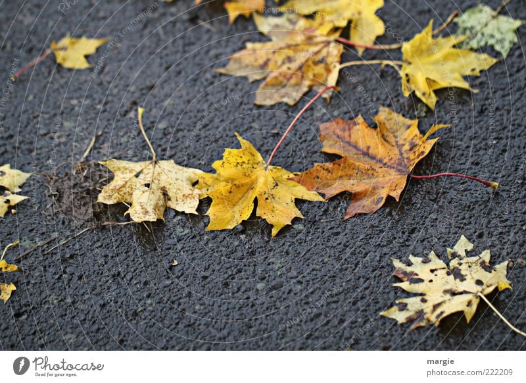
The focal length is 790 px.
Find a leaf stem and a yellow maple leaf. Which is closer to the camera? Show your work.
Leaf stem: at (461, 176), depth: about 68.6 cm
Yellow maple leaf: at (445, 285), depth: about 61.4 cm
Depths: 61.4 < 68.6
Closer to the camera: yellow maple leaf
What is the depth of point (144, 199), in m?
0.671
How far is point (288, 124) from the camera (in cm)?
74.1
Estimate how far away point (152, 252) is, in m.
0.664
